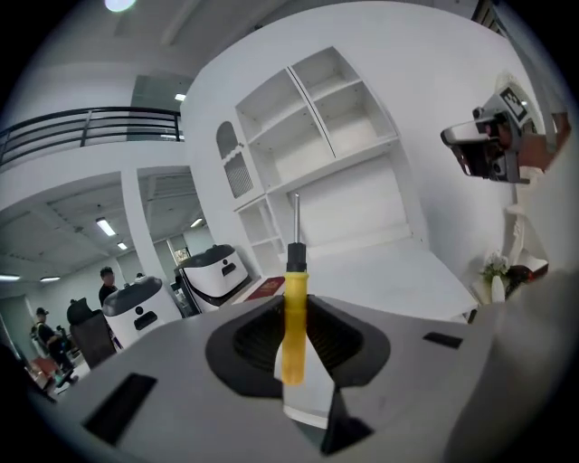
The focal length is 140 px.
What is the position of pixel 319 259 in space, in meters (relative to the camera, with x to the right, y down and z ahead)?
(0.187, 0.204, 0.893)

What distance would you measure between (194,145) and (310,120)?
168.8cm

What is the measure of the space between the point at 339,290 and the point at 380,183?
25.49 inches

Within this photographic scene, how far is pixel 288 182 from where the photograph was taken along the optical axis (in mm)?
671

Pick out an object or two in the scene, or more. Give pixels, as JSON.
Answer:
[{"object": "screwdriver", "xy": [294, 319]}]

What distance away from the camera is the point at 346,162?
62.2 centimetres

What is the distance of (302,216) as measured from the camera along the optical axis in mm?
1011

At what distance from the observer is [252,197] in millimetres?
764

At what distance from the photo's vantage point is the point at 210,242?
603.9 centimetres

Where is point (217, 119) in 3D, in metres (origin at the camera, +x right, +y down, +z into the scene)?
(-0.805, -1.194, 1.133)

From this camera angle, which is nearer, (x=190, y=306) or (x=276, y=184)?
(x=276, y=184)

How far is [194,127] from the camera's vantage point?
135.4 cm

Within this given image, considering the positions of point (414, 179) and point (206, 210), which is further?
point (206, 210)

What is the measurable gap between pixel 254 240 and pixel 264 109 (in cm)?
94.2

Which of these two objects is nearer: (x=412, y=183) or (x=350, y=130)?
(x=412, y=183)

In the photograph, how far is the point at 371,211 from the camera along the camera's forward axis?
77.2 centimetres

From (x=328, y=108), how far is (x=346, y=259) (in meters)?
0.847

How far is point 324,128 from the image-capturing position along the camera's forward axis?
0.521 meters
